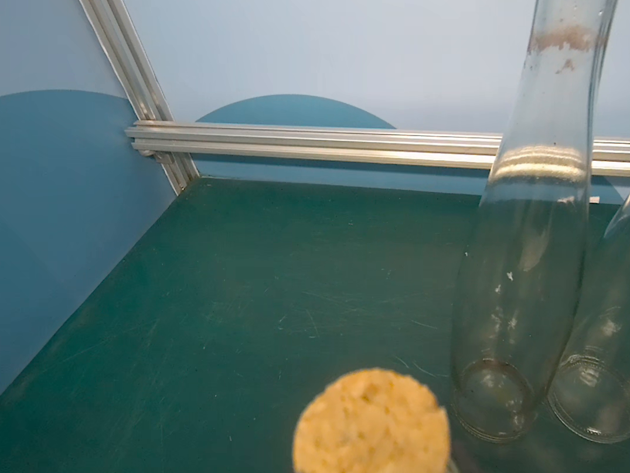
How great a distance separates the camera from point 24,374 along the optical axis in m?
0.445

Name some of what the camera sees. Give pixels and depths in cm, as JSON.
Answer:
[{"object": "cork", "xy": [371, 452], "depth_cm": 6.9}]

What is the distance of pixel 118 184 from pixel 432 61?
0.448 meters

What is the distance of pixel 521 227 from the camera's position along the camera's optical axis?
172mm

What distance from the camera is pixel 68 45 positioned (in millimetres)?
519

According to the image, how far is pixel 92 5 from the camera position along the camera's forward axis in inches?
20.44

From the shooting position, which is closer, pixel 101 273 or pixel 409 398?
pixel 409 398

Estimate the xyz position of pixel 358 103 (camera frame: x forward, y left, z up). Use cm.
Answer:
(50.5, -6.0, 16.0)

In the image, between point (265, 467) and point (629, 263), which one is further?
point (265, 467)

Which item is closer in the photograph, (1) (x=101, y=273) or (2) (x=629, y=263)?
(2) (x=629, y=263)

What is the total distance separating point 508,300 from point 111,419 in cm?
35.8

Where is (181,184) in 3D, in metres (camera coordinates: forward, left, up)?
(0.670, 0.204, 0.077)

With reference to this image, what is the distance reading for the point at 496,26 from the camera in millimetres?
389

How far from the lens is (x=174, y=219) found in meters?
0.578

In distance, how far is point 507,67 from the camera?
16.12 inches

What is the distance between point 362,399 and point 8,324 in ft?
1.748

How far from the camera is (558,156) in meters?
0.152

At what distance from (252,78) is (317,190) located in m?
0.161
